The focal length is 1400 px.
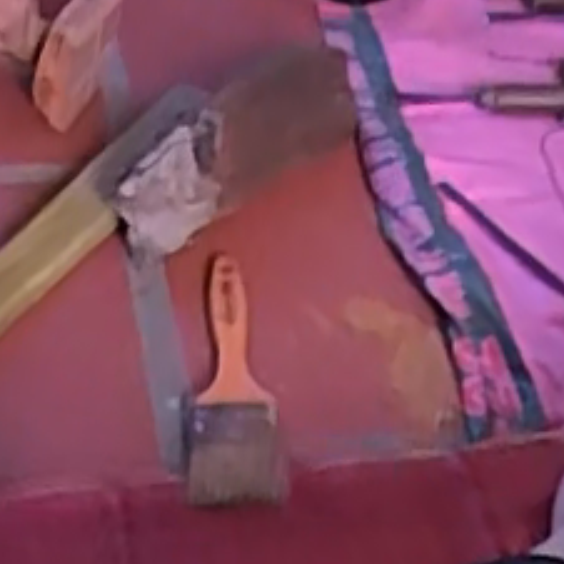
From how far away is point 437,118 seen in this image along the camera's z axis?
3.015 feet

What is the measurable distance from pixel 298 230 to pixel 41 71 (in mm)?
185

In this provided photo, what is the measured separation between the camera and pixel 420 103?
3.053 ft

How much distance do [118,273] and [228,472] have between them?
0.497 feet

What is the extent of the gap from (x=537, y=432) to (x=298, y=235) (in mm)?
194

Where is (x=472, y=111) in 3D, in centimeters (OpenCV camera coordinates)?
(12.6, -11.3, 92.3)

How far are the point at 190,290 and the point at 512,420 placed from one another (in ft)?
0.65

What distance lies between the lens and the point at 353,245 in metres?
0.83

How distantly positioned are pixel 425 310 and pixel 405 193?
0.09 meters

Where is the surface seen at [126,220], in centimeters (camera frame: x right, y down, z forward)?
(-8.9, -3.5, 79.7)

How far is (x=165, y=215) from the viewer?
2.623ft

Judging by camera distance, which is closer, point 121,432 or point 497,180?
point 121,432

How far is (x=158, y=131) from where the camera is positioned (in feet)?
2.71

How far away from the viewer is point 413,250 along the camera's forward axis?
31.70 inches

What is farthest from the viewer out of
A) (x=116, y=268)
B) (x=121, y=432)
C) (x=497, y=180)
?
(x=497, y=180)

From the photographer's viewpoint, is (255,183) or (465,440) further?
(255,183)

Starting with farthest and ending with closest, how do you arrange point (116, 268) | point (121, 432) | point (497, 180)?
1. point (497, 180)
2. point (116, 268)
3. point (121, 432)

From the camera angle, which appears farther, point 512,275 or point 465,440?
point 512,275

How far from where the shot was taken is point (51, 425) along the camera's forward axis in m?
0.71

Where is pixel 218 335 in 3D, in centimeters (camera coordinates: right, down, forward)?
(-3.5, 2.9, 77.4)

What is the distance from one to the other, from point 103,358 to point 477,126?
314mm

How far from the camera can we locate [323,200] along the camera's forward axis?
84.9 cm

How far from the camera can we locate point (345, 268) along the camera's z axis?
0.82 m
